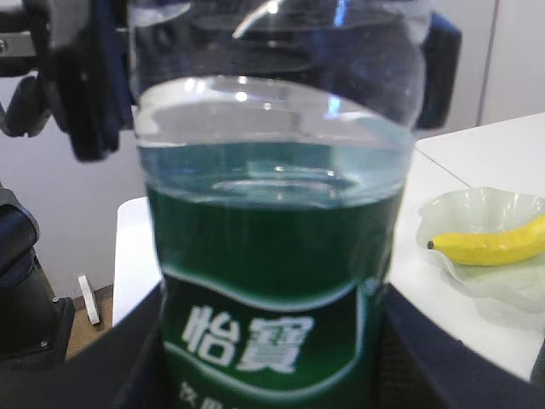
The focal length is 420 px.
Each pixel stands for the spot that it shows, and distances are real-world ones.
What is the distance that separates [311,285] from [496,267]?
57.6 cm

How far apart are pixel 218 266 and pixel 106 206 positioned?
1569 millimetres

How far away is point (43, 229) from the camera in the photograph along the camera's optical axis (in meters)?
1.490

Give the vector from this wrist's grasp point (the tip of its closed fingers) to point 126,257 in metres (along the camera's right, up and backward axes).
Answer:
(-0.233, -0.084, -0.543)

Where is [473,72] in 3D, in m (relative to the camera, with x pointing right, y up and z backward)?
(0.718, 0.418, -1.524)

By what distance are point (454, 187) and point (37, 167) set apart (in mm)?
1272

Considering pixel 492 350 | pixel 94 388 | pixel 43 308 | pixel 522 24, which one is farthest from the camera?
pixel 522 24

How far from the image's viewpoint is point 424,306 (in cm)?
52.1

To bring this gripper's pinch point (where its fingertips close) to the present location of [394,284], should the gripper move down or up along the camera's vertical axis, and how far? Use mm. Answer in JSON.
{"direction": "down", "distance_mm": 102}

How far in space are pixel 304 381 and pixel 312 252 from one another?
0.081 feet

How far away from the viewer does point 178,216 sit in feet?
0.233

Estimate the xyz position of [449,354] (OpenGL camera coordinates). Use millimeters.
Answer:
(31, -29, -74)

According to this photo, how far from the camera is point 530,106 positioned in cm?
138.3

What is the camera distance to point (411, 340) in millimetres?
79

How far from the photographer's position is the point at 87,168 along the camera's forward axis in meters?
1.435

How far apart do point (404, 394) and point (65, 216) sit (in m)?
1.611

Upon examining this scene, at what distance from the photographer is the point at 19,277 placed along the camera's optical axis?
0.452m

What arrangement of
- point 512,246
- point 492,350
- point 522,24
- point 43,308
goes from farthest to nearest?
point 522,24 > point 512,246 > point 43,308 > point 492,350

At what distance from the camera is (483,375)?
0.067 meters

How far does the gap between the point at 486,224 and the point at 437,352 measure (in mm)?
617

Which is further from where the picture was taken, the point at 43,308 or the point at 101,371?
the point at 43,308

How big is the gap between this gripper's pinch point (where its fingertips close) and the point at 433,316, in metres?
0.450

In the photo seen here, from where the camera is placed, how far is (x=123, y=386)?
0.216ft

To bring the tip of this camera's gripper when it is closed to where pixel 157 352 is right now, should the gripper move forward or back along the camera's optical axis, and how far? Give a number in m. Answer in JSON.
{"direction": "back", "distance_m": 0.038}

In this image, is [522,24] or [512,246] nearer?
[512,246]

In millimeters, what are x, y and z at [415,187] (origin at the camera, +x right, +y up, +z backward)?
(255, 3, -761)
